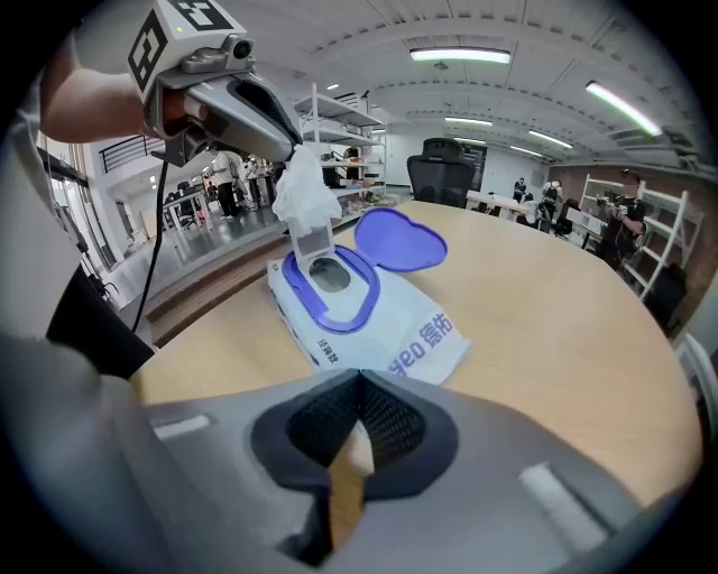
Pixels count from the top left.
Of the surface at (x=417, y=138) and the surface at (x=463, y=161), the camera is farther from the surface at (x=417, y=138).
From the viewpoint of this photo, the surface at (x=331, y=137) is 2.00 metres away.
The straight-line distance between the surface at (x=331, y=137) and the surface at (x=463, y=161) is 2.07 metres.
Out of the surface at (x=434, y=147) and the surface at (x=223, y=256), closest to the camera is the surface at (x=434, y=147).
Judging by eye, the surface at (x=362, y=159) is 2.57 metres from the camera.
